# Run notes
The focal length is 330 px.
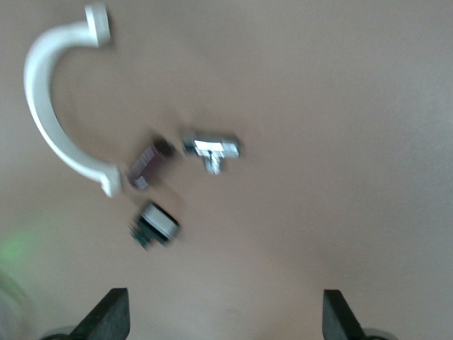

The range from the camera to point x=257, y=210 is 38.9 centimetres.
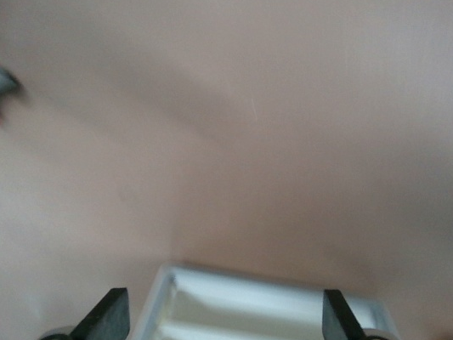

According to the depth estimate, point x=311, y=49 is 29.6 centimetres from the camera.
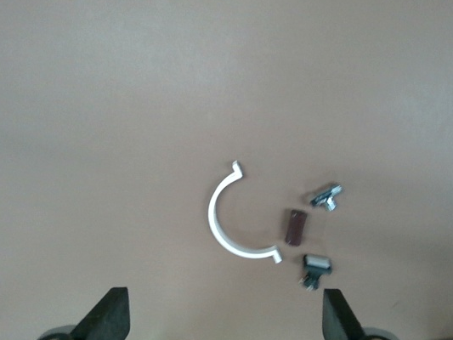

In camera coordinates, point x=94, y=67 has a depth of 58.7 centimetres.
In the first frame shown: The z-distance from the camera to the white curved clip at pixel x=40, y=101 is 37.9 centimetres.
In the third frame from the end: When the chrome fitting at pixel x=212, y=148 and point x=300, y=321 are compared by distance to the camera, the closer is the chrome fitting at pixel x=212, y=148.
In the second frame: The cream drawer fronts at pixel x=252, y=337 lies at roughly 34.5 centimetres from the camera.
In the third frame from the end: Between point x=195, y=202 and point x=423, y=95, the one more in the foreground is point x=423, y=95.
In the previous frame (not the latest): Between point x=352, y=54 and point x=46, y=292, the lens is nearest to point x=352, y=54.
